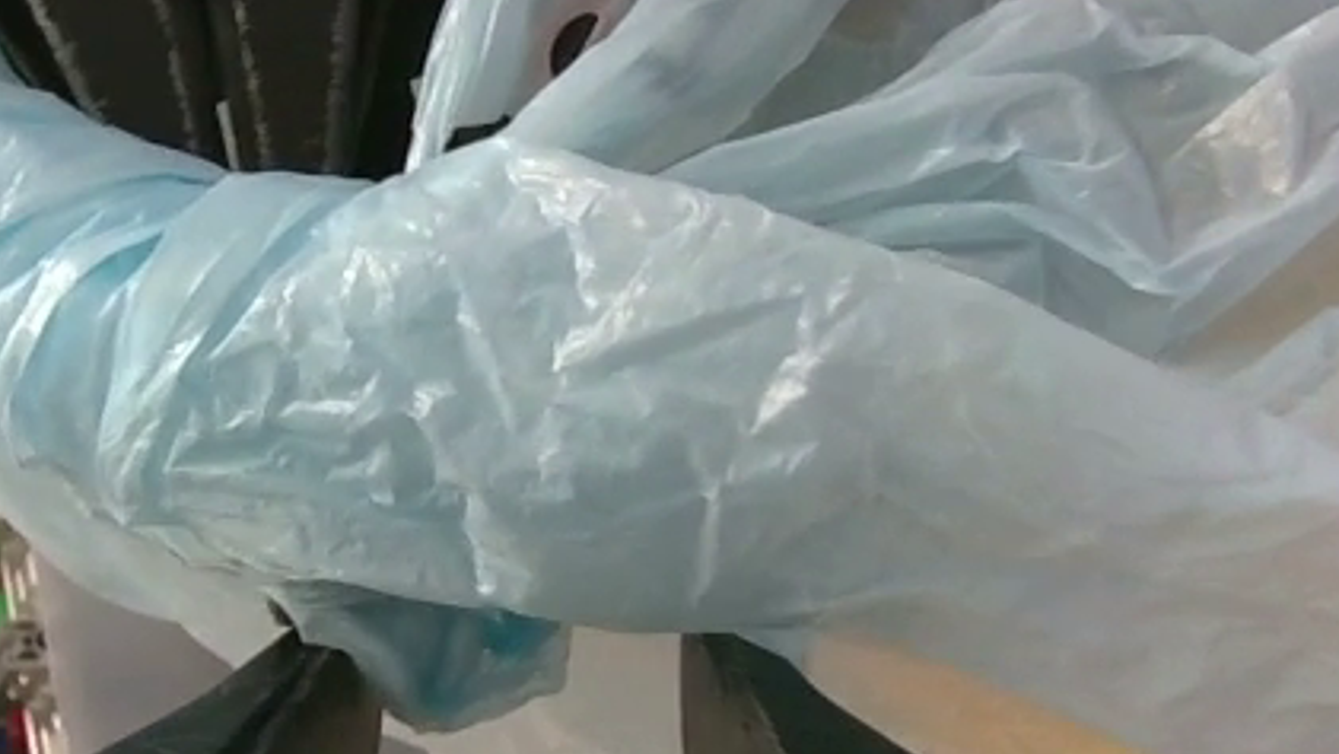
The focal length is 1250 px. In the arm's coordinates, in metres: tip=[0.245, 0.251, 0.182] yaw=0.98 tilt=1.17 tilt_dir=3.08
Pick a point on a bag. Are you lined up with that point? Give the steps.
Bag: pixel (1229, 322)
Where the gripper would land if lowered vertically: (526, 617)
Gap right in the image ≈ 0.021 m
Gap up in the image ≈ 0.046 m
Image right, in the arm's axes = (cos(yaw), sin(yaw)) = (cos(0.98), sin(0.98)) = (0.557, 0.830)
Image up, in the arm's axes = (-sin(yaw), cos(yaw)) = (-0.830, 0.557)
Move = gap right × image right + gap up × image up = 0.021 × (0.557, 0.830) + 0.046 × (-0.830, 0.557) = (-0.026, 0.043) m
Goal = tip + move = (0.245, 0.251) + (-0.026, 0.043) = (0.219, 0.294) m
Distance to move = √((-0.026)² + 0.043²) = 0.050 m
Lined up (within 0.02 m)? 0.050 ≥ 0.02, so no
